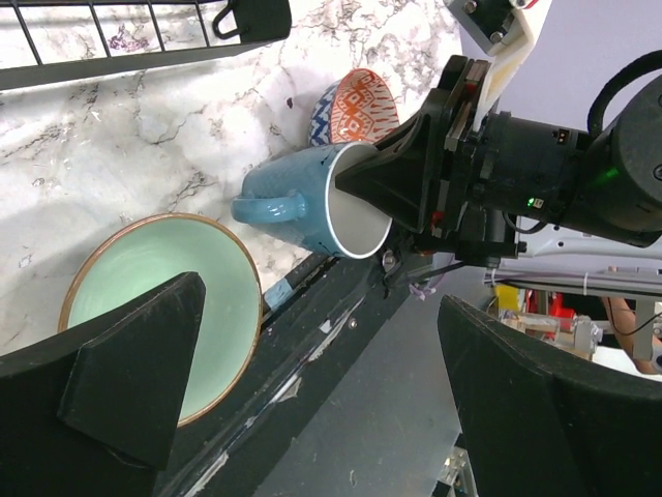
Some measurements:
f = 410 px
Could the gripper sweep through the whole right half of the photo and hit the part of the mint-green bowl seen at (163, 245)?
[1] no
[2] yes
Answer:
1
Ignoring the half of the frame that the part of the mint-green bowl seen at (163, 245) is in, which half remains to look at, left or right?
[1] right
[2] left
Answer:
1
